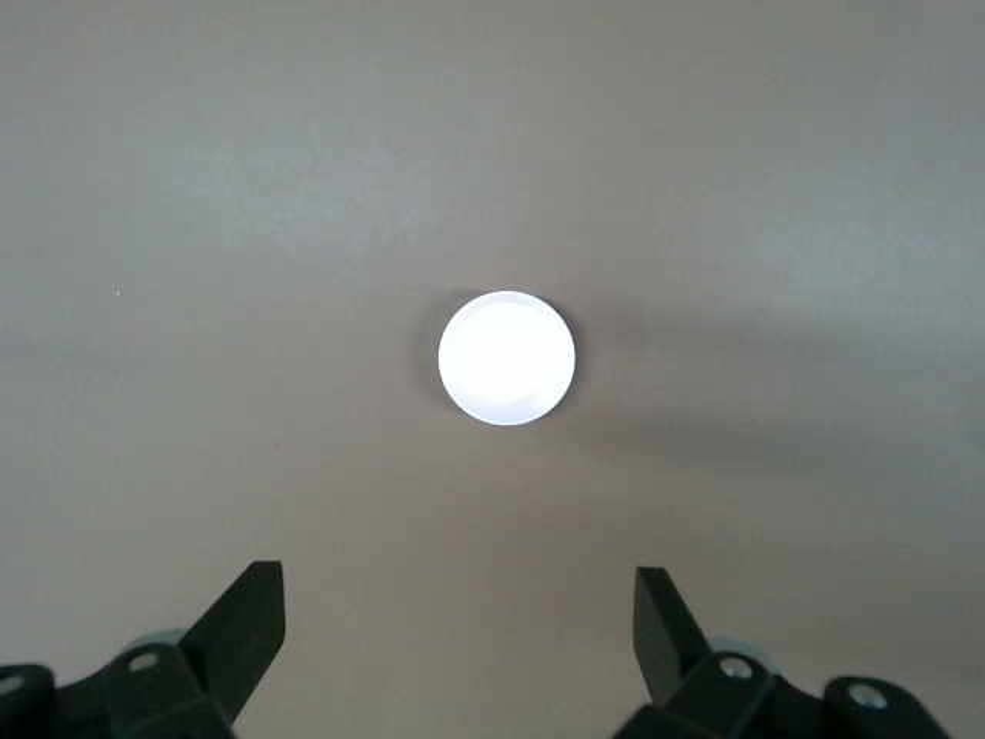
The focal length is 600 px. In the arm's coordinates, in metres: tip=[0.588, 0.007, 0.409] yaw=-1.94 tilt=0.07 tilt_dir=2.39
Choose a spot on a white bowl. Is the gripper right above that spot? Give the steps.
White bowl: pixel (507, 359)
Going straight down, the gripper lands at: (497, 376)
Error right in the image ≈ 0.009 m
Error up in the image ≈ 0.016 m
Image right, in the arm's axes = (cos(yaw), sin(yaw)) = (cos(-1.94), sin(-1.94)) = (-0.361, -0.933)
Image up, in the arm's axes = (-sin(yaw), cos(yaw)) = (0.933, -0.361)
Move = error right × image right + error up × image up = 0.009 × (-0.361, -0.933) + 0.016 × (0.933, -0.361) = (0.012, -0.014) m
Target = tip + move = (0.588, 0.007) + (0.012, -0.014) = (0.600, -0.007) m
Length of the move = √(0.012² + (-0.014)²) = 0.018 m
Lined up (within 0.02 m)? 0.018 < 0.02, so yes
